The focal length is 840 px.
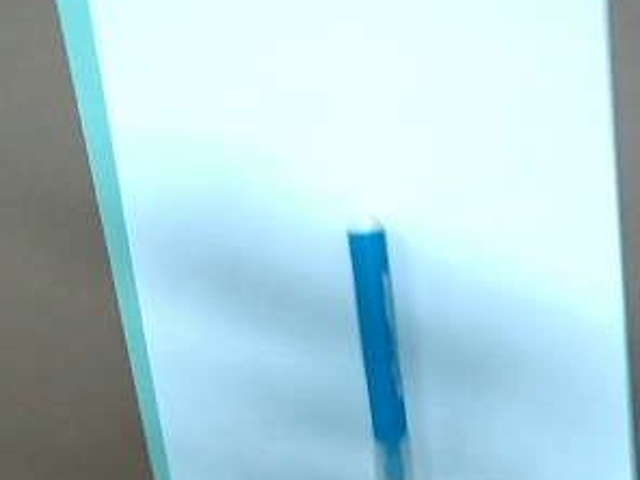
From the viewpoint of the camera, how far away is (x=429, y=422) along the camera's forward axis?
37.2cm

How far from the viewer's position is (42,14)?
371 millimetres

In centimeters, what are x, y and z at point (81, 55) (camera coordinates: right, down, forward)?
(-10.0, -7.6, 37.1)

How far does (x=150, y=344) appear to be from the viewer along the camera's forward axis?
1.246ft

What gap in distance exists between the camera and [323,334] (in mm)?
372

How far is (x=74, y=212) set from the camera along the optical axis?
0.378m

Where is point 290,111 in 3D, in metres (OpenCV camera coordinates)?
(-0.012, -0.053, 0.365)

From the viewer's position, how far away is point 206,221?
1.222 feet

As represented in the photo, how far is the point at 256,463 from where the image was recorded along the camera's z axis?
38.0 cm

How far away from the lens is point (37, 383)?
1.269 ft

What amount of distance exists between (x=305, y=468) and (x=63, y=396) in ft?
0.382

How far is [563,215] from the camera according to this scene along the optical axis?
0.358 metres

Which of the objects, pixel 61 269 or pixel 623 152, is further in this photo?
pixel 61 269

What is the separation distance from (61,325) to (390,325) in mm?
149

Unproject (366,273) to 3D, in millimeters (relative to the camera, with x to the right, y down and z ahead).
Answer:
(20, 15, 362)

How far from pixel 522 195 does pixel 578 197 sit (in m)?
0.024

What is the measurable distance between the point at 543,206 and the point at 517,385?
0.263ft

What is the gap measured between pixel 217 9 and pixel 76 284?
0.133 metres

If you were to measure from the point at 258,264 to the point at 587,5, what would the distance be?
17.4 centimetres
